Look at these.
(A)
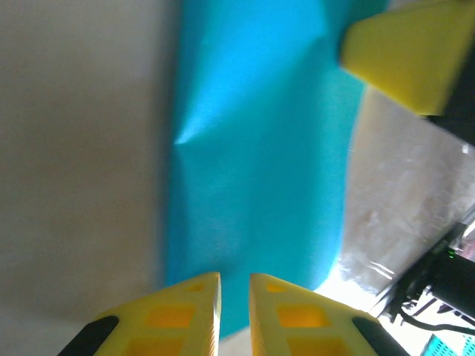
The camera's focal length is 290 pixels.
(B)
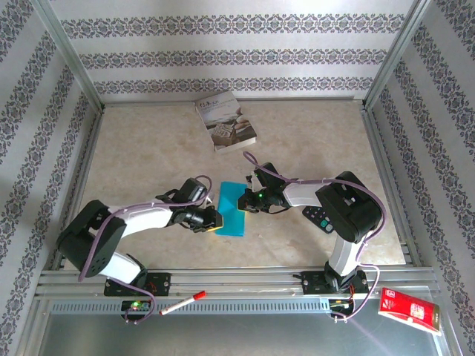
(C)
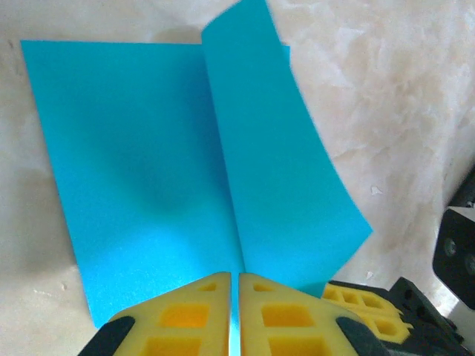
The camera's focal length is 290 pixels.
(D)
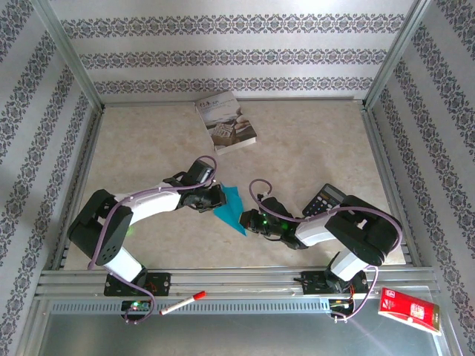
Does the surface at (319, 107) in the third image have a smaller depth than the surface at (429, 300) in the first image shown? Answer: Yes
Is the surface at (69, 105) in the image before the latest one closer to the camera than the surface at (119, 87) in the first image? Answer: No
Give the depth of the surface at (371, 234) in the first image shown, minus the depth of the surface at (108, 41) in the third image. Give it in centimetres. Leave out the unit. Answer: 11.2
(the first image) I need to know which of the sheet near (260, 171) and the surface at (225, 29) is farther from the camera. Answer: sheet near (260, 171)
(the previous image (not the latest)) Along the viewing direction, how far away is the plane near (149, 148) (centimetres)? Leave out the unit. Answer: 10.5
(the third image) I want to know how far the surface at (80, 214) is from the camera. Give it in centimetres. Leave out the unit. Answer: 9.7
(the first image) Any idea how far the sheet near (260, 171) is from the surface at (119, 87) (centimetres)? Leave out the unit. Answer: 5.8
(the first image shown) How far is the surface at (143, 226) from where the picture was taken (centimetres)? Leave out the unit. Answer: 8.2
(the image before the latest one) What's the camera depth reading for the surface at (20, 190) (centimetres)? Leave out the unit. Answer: 8.7
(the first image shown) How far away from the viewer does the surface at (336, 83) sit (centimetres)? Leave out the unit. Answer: 11.5
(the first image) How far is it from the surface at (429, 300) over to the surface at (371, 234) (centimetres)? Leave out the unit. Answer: 27.8
